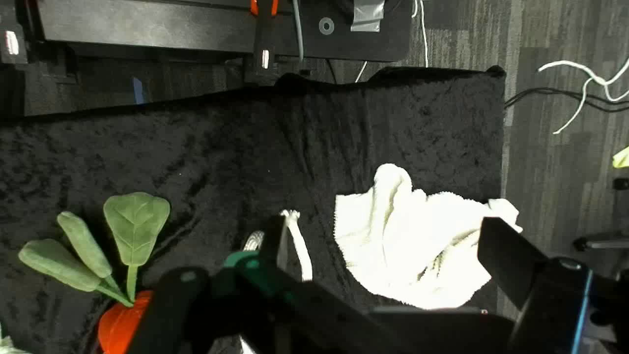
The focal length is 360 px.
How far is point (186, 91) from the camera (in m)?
1.193
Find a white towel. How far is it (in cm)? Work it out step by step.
Location: (418, 246)
Opposite edges: (401, 301), (435, 193)
Span in pixels = sqrt((435 - 401)^2 + (301 - 193)^2) = 113 px
Actual span: about 16.0 cm
Distance = focal length * actual span / span in pixels = 360 * 16.0 / 113 = 51.0 cm
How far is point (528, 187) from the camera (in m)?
1.786
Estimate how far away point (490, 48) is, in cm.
156.1
